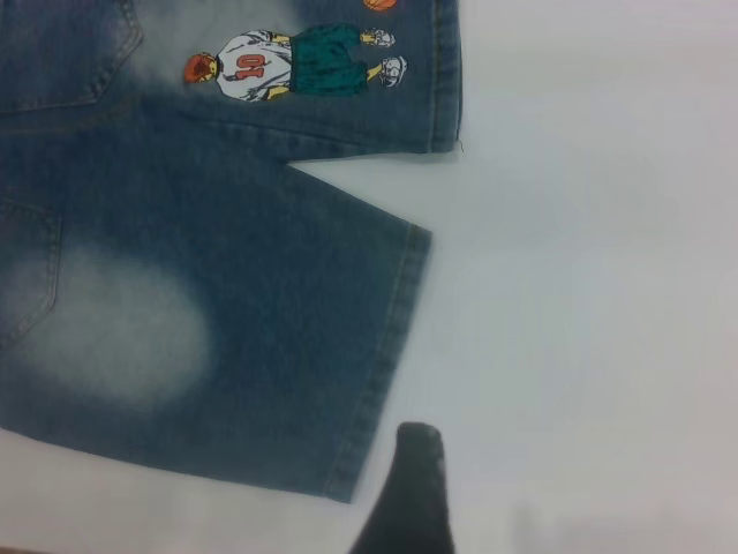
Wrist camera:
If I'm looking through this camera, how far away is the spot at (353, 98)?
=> Approximately 51.7 centimeters
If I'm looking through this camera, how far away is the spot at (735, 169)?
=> Approximately 46.4 centimeters
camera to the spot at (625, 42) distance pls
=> Approximately 50.2 centimeters
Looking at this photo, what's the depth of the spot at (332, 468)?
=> Approximately 44.0 centimeters
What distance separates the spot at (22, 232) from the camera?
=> Approximately 51.2 centimeters
